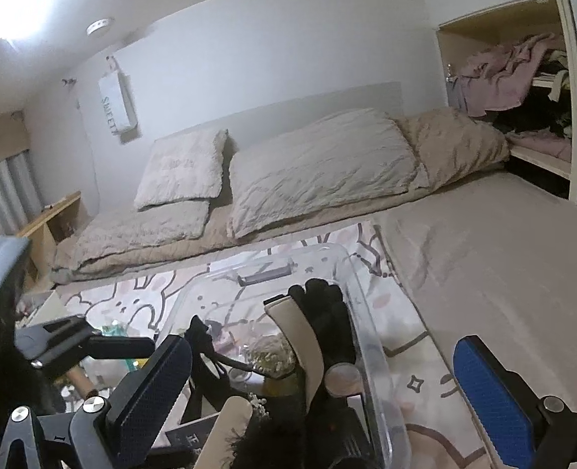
what is distance of the spot at pixel <283, 112> to the camera
(Unit: centimetres)

Depth: 129.0 centimeters.

Please report the distance between the lens and the spot at pixel <451, 240>. (Unit: centimetres)

It's 69.5 centimeters away.

Could you tell me how far apart the spot at pixel <352, 12> and the spot at pixel <493, 221> really are, in centimetres?

105.5 centimeters or so.

I'd like to know the distance between the spot at pixel <283, 112> and the spot at pixel <282, 414>. (Unit: centimetres)

approx 123.4 centimeters

